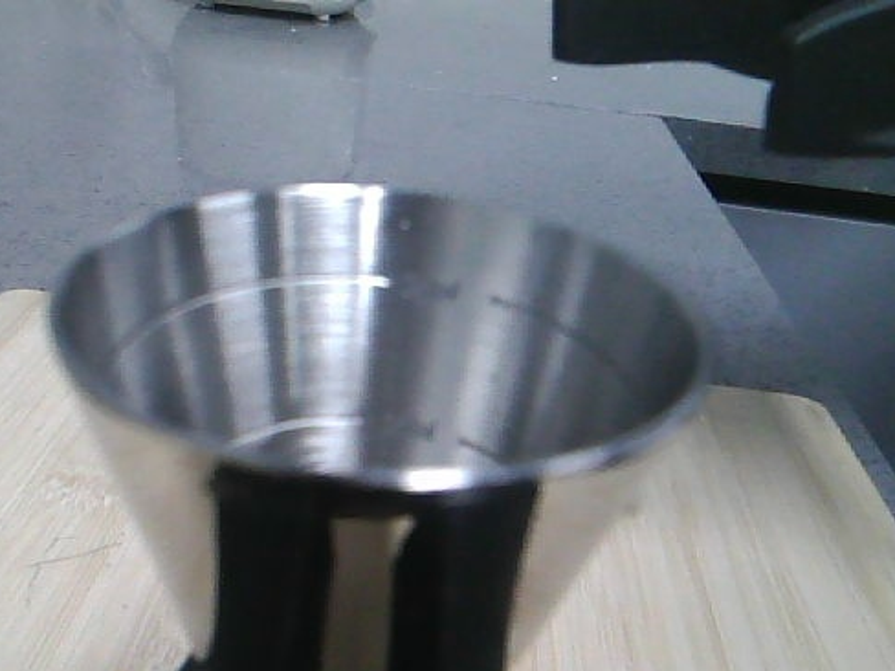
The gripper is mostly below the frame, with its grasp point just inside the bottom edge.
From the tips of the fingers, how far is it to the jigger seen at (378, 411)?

4.3 cm

